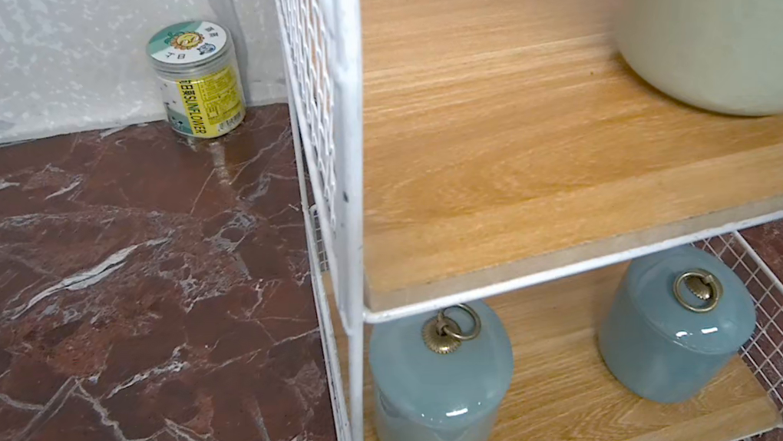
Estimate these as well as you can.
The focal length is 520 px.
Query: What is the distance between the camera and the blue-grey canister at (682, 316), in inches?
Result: 12.2
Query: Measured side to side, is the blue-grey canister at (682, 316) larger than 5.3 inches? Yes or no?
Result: No
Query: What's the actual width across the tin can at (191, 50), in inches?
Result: 3.1
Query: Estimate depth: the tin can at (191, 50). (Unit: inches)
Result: 19.8
